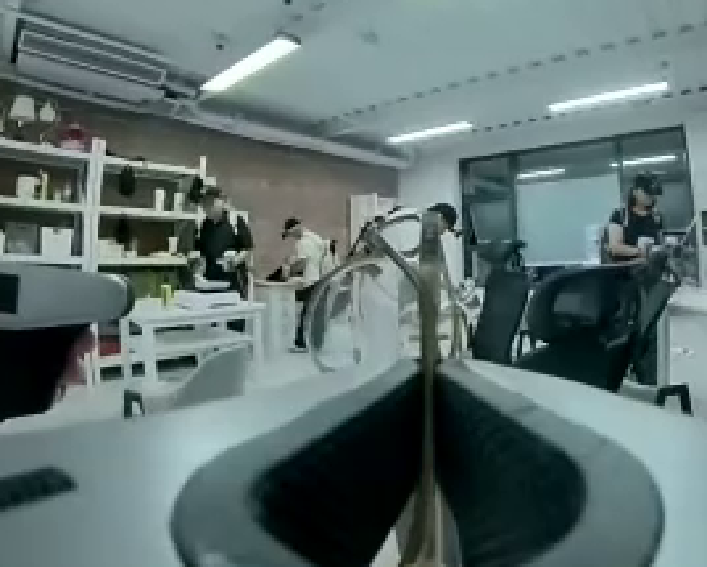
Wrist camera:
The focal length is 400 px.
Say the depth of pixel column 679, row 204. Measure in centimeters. 362.0 cm
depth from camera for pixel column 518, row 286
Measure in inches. 74.3 in
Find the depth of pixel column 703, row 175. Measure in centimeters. 333.9 cm
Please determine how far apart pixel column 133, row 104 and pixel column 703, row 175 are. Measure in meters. 6.380 m
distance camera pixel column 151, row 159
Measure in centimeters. 407.2 cm
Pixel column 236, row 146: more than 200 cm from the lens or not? yes
